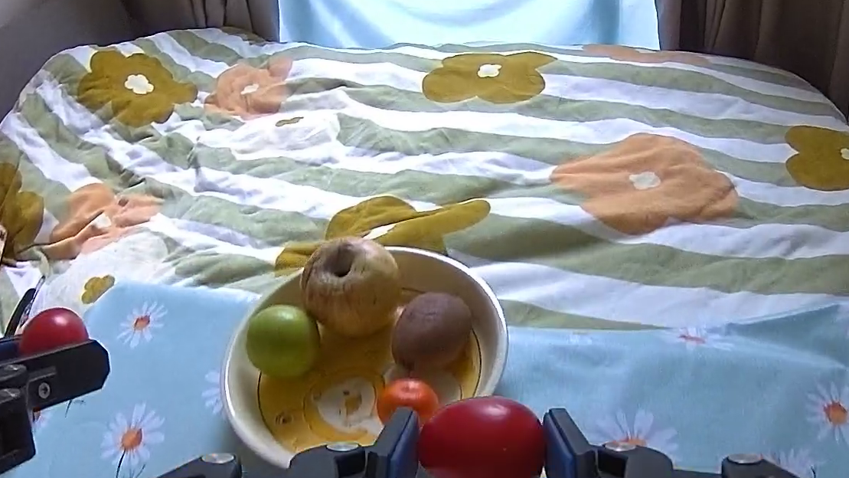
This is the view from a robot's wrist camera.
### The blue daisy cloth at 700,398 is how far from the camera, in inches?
about 14.1 in

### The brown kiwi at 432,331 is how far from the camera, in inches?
about 14.7 in

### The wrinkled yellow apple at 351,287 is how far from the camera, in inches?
about 14.9 in

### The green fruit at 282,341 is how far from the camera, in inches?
about 14.5 in

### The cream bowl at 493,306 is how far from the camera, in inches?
about 15.3 in

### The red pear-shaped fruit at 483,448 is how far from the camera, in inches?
about 5.0 in

